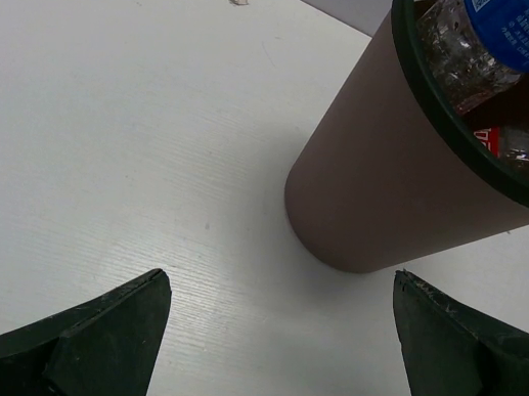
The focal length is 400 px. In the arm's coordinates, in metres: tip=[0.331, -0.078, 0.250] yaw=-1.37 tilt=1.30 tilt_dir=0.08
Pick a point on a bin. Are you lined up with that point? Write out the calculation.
Bin: pixel (384, 200)
Spot straight below the gripper: (183, 346)
Offset right in the image ~ 0.102 m
Offset up in the image ~ 0.087 m
Image right, in the arm's axes = (cos(yaw), sin(yaw)) = (cos(-1.37), sin(-1.37)) = (0.199, -0.980)
Image up, in the arm's axes = (-sin(yaw), cos(yaw)) = (0.980, 0.199)
Move = offset right * image right + offset up * image up = 0.102 * (0.199, -0.980) + 0.087 * (0.980, 0.199) = (0.106, -0.083) m
Goal = tip + move = (0.331, -0.078) + (0.106, -0.083) = (0.437, -0.161) m
Distance to move = sqrt(0.106**2 + (-0.083)**2) = 0.135 m
Lined up (within 0.02 m)? 0.135 >= 0.02, so no
